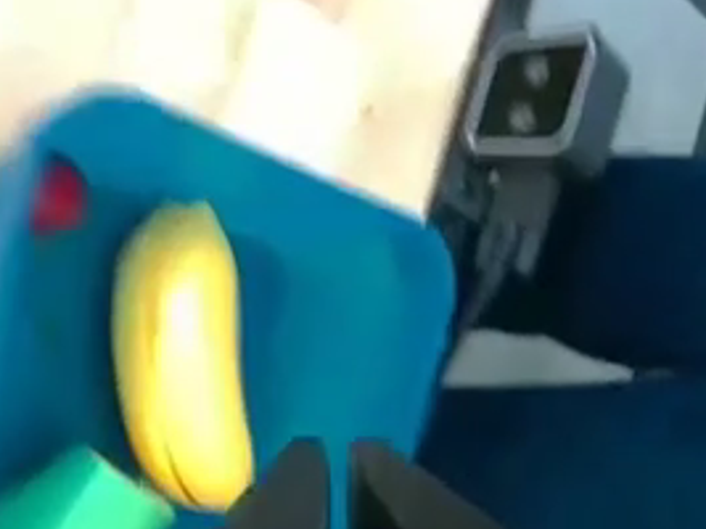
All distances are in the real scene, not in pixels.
line length point (215, 445) to point (479, 435)	52.2 centimetres
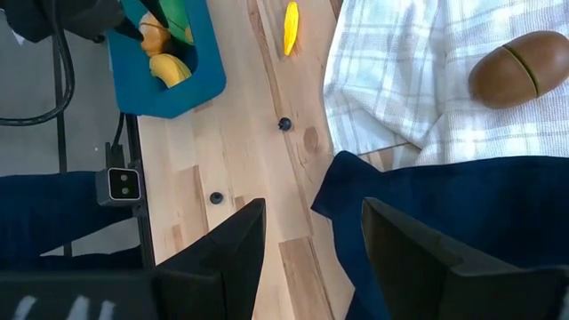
line length point (525, 27) to point (44, 145)	245.8 centimetres
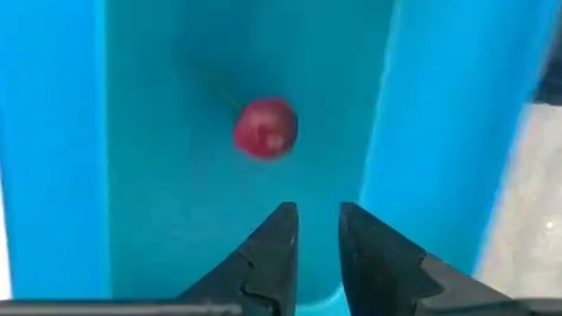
line length point (212, 258) to point (213, 121)	6.2 centimetres
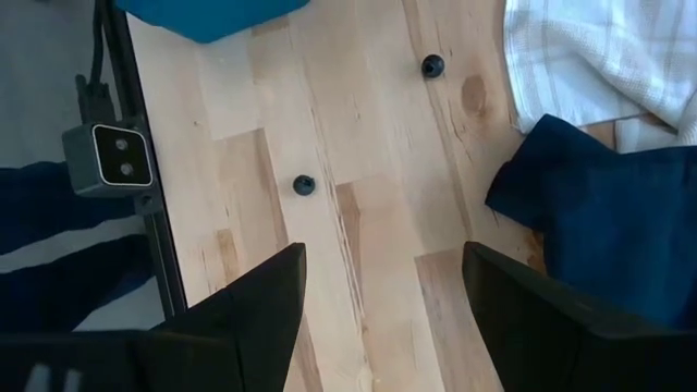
line length point (391, 282) to point (422, 159)	9.1 centimetres
